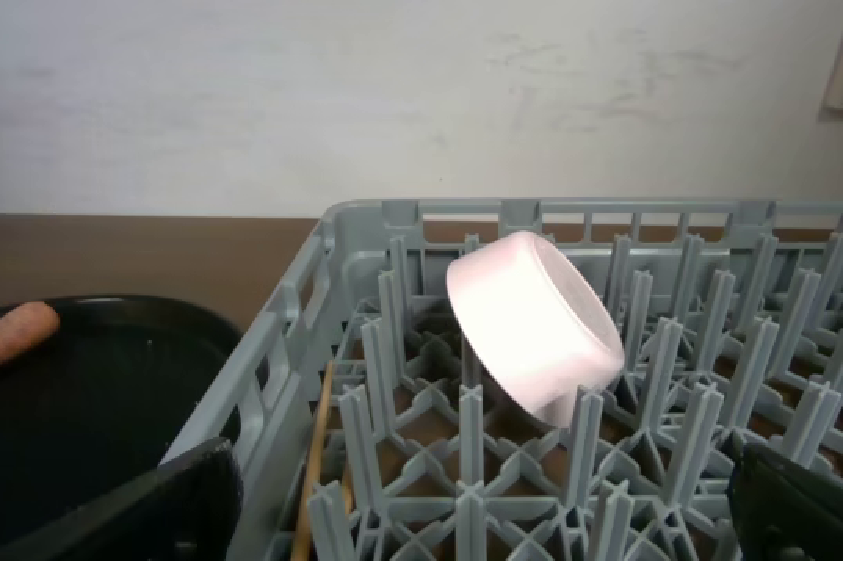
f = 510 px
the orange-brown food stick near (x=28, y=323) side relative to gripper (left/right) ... left
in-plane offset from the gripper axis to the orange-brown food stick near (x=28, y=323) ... 0.344 m to the left, 0.118 m down
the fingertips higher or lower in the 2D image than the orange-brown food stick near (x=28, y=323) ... lower
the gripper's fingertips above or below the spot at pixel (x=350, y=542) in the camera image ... above
